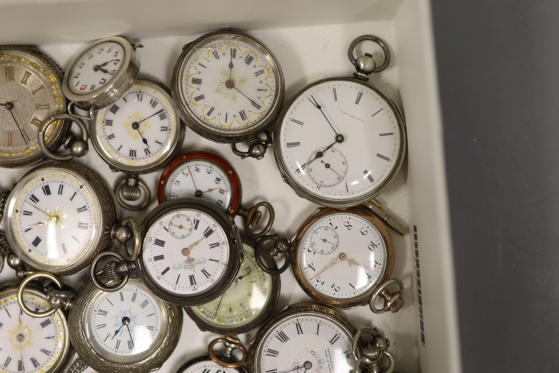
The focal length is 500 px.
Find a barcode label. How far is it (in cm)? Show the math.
Location: (419, 284)
Opposite edges: (415, 225), (424, 346)
Size in the image = √((424 − 415)² + (346 − 225)²) = 121 px
Real size ≈ 4.8 cm
Distance from the camera = focal length × real size ÷ size in the image = 500 × 4.8 ÷ 121 = 19.8 cm
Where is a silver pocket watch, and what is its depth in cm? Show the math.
Location: (342, 137)
Opposite edges: (315, 201), (380, 40)
Size in the image = √((380 − 315)² + (201 − 40)²) = 174 px
Real size ≈ 6.7 cm
Distance from the camera = focal length × real size ÷ size in the image = 500 × 6.7 ÷ 174 = 19.3 cm
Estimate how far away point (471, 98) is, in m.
0.17
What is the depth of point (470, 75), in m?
0.17
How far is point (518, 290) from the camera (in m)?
0.16
